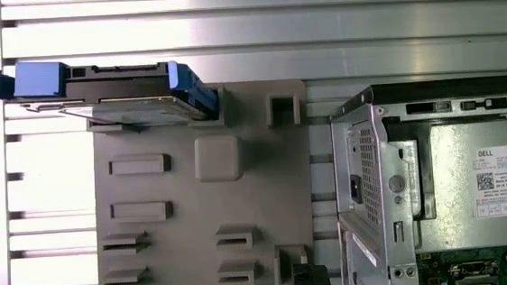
The span of the blue bracket at [39, 79] from edge to edge is 1.1 inches.
From the viewpoint of this photo, the blue bracket at [39, 79] is 8.2 inches away.
